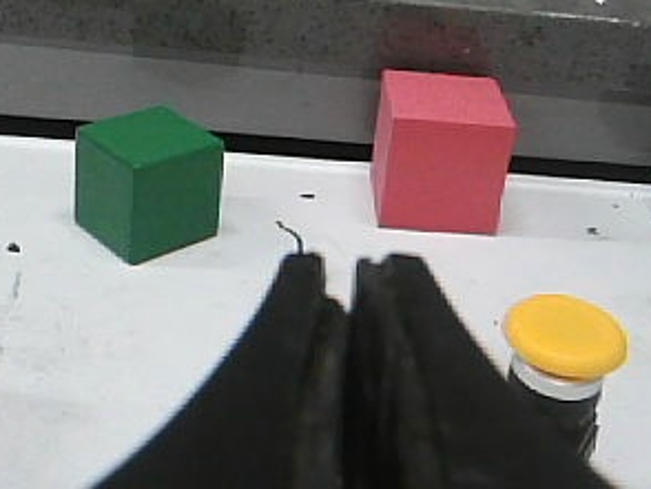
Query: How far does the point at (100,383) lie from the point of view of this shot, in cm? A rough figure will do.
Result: Approximately 42 cm
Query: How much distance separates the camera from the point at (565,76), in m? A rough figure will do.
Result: Approximately 0.57 m
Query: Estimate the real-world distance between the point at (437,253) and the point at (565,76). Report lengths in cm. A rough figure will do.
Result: Approximately 13 cm
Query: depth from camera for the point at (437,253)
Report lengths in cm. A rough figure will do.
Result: Approximately 52 cm
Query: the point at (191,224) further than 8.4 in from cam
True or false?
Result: True
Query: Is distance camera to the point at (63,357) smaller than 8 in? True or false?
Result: False
